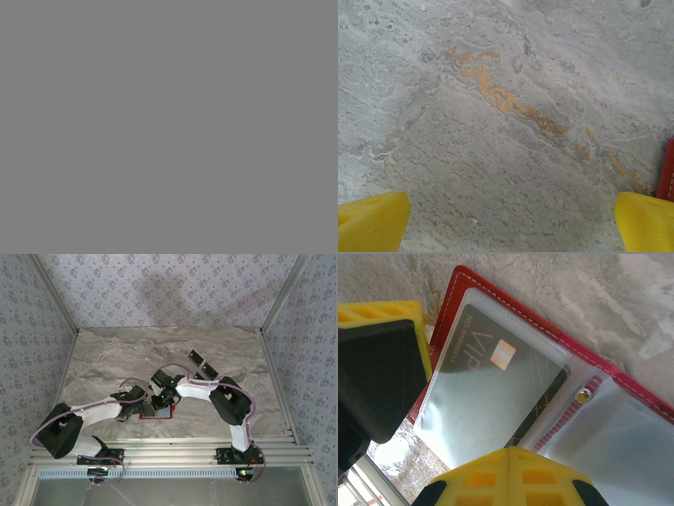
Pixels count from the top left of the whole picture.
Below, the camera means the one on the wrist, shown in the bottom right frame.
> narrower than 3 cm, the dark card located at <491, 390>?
No.
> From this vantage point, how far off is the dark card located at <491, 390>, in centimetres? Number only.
10
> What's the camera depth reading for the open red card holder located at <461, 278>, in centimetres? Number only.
10
